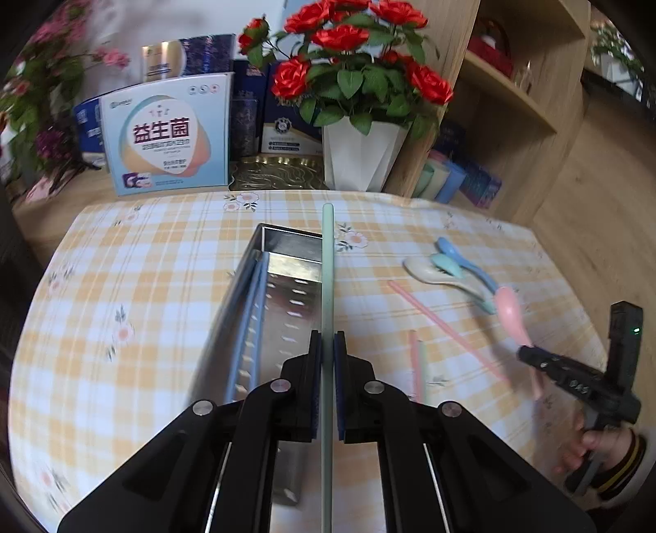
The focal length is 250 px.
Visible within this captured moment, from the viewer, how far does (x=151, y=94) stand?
28.3cm

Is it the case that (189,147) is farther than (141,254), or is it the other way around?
(189,147)

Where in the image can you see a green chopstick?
[327,270]

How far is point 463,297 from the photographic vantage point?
1.147 ft

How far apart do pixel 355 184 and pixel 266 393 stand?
46.2cm

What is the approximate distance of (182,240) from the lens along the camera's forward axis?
0.318m

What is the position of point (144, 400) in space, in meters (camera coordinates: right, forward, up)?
(-0.172, 0.170, -0.122)

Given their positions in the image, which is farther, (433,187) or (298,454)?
(433,187)

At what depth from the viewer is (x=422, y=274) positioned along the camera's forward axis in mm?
352

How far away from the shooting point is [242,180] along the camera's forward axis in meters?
0.501

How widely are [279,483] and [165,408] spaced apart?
0.401ft

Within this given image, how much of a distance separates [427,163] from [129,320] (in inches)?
24.53

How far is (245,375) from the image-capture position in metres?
0.216

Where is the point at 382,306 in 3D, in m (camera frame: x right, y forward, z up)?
(0.070, 0.309, -0.042)

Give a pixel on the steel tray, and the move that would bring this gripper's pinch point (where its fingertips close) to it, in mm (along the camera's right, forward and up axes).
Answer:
[287,246], offset (-50, 193, 69)

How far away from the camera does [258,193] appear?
42.8 centimetres

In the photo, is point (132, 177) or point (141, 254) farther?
point (132, 177)

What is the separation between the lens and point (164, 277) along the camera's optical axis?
0.269 meters

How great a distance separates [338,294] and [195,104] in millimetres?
412
